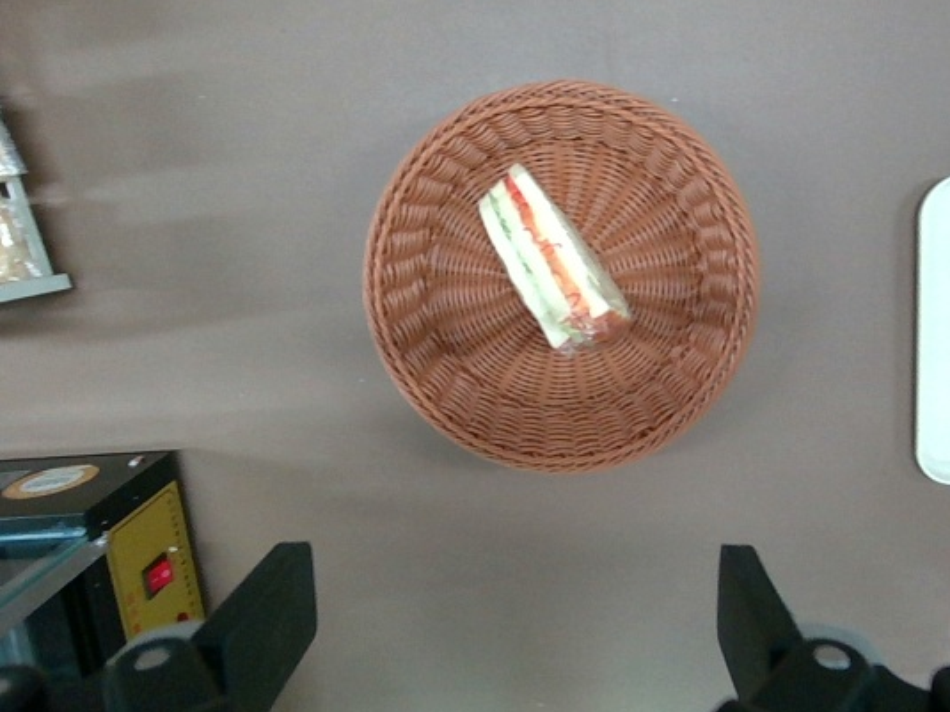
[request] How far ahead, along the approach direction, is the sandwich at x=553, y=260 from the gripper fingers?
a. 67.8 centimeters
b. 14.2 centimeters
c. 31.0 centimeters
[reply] c
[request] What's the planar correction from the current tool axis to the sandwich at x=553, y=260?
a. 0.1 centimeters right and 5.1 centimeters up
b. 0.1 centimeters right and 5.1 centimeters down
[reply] a
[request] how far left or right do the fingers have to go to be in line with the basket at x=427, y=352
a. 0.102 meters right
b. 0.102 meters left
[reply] b
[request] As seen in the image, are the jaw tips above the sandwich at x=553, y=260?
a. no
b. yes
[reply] a
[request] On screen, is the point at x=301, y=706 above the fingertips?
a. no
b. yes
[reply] a
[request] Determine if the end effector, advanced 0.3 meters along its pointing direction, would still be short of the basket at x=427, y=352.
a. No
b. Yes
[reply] b
